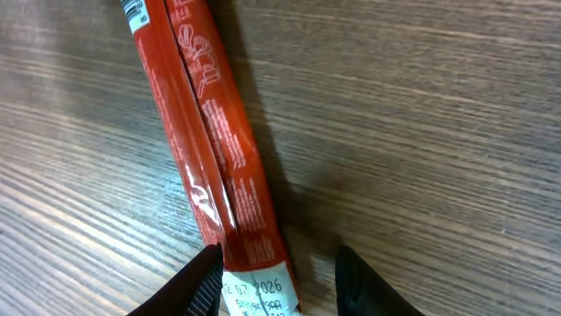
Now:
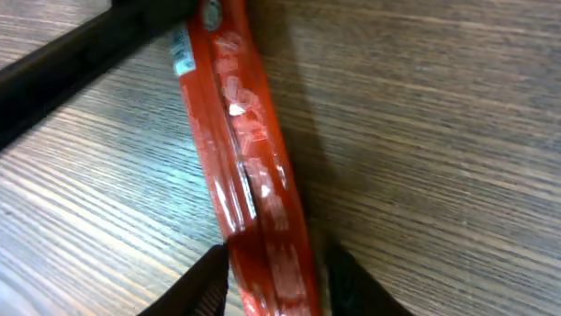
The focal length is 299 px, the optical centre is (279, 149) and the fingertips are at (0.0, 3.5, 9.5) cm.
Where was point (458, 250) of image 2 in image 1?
[496, 260]
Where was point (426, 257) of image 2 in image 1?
[462, 268]
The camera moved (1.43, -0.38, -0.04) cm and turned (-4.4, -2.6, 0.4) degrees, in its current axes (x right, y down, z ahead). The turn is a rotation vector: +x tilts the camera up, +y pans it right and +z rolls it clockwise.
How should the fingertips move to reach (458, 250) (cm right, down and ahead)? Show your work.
In image 1: (496, 260)
Lens distortion: small
With the camera's turn undone = (496, 260) rotated by (4.4, 2.6, -0.4) degrees = (512, 236)
Shift in x = 512 − 458 = 54 px
Pixels from centre = 512 − 279 = 233 px
Depth = (focal length × move right − pixels from centre × move ahead) / shift = (299 × 1.43 − 233 × (-0.04)) / 54 = (427.57 − (-9.32)) / 54 = 436.89 / 54 = 8.1 cm
Right of the camera = (x − centre x) × depth / focal length = (458 − 279) × 8.1 / 299 = 4.8 cm
Down from the camera = (y − centre y) × depth / focal length = (250 − 149) × 8.1 / 299 = 2.7 cm
Offset = (right, down, depth) − fingertips = (4.8, 2.7, 8.1) − (0.0, 3.5, 9.5) = (4.8, -0.8, -1.4) cm
Is that point where the fingertips would close? maybe
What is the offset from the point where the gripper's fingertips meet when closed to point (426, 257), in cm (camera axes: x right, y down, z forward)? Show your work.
In image 1: (462, 268)
Lens distortion: small
With the camera's turn undone = (462, 268) rotated by (4.4, 2.6, -0.4) degrees = (477, 244)
Shift in x = 477 − 426 = 51 px
Pixels from centre = 477 − 279 = 198 px
Depth = (focal length × move right − pixels from centre × move ahead) / shift = (299 × 1.43 − 198 × (-0.04)) / 51 = (427.57 − (-7.92)) / 51 = 435.49 / 51 = 8.5 cm
Right of the camera = (x − centre x) × depth / focal length = (426 − 279) × 8.5 / 299 = 4.2 cm
Down from the camera = (y − centre y) × depth / focal length = (257 − 149) × 8.5 / 299 = 3.1 cm
Offset = (right, down, depth) − fingertips = (4.2, 3.1, 8.5) − (0.0, 3.5, 9.5) = (4.2, -0.4, -1.0) cm
Is that point where the fingertips would close? maybe
